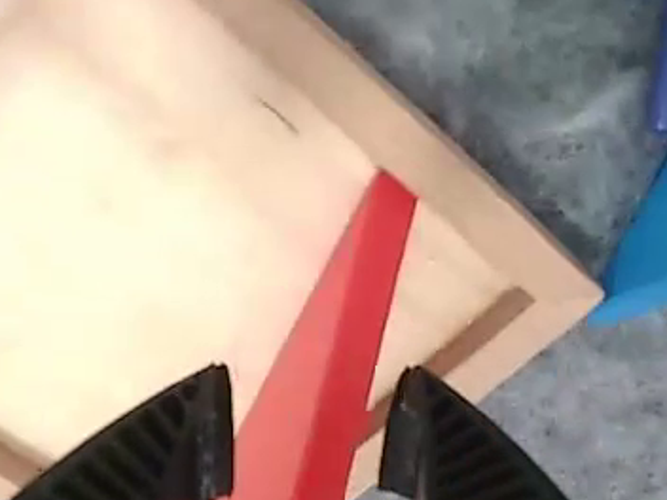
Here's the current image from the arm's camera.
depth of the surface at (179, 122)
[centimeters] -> 15.0 cm
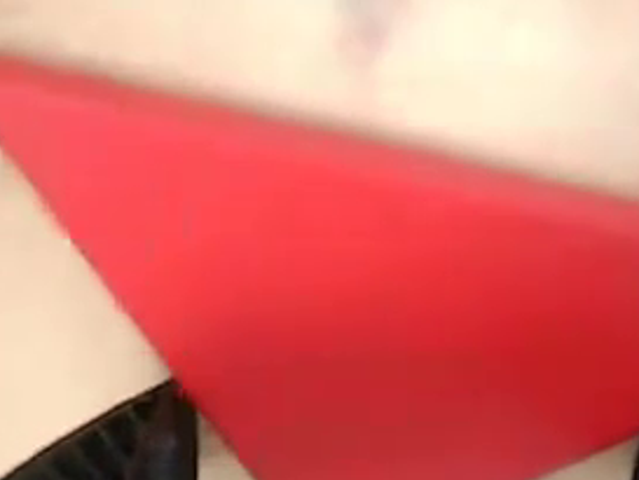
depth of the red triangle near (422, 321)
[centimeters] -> 12.0 cm
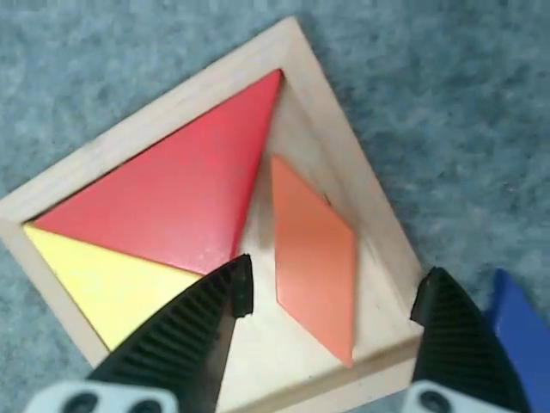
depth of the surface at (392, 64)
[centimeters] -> 11.5 cm
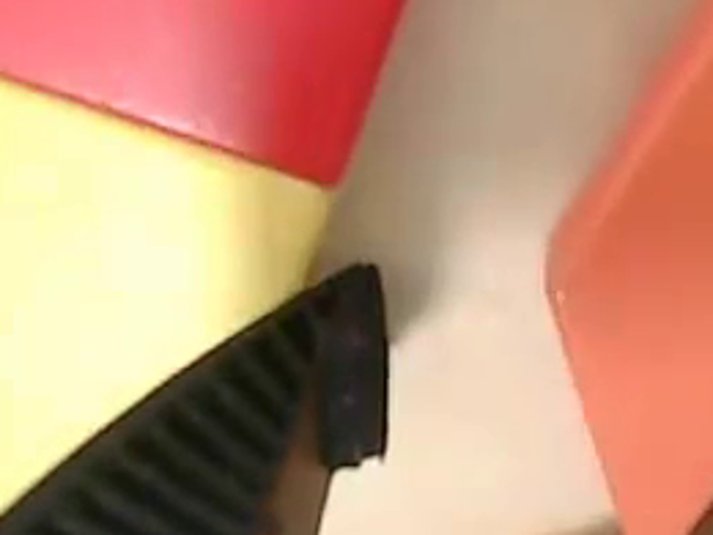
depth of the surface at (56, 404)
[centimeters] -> 13.2 cm
